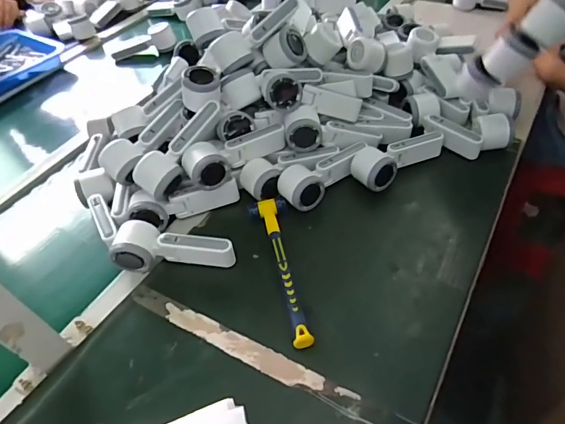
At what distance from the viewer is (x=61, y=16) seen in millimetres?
1252

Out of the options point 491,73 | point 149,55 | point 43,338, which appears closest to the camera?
point 43,338

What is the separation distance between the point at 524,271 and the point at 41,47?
1.485 m

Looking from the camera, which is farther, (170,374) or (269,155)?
(269,155)

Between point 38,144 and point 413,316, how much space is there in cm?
102.6

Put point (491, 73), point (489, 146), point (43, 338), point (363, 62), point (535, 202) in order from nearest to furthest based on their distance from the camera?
point (43, 338) < point (491, 73) < point (489, 146) < point (363, 62) < point (535, 202)

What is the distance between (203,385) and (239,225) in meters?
0.236

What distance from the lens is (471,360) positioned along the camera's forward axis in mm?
1164

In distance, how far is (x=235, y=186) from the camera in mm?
670

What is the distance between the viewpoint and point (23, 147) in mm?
1074

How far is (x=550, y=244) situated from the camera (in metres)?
1.048

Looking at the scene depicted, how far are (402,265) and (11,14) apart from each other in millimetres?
1391

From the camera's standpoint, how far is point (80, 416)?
47.8 cm

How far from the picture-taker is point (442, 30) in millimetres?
866

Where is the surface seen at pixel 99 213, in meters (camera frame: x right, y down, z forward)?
(-0.275, 0.003, 0.661)

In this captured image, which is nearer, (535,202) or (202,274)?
(202,274)

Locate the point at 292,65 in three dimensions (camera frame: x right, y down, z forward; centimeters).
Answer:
(1.9, -24.8, 71.8)

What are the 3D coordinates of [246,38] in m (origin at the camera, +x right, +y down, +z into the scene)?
(-0.056, -0.278, 0.687)

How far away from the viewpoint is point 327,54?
0.730 meters

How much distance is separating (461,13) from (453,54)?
0.328 meters

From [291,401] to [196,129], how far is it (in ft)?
1.307

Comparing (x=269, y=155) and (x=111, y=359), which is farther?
(x=269, y=155)

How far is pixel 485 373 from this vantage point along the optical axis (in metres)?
1.129
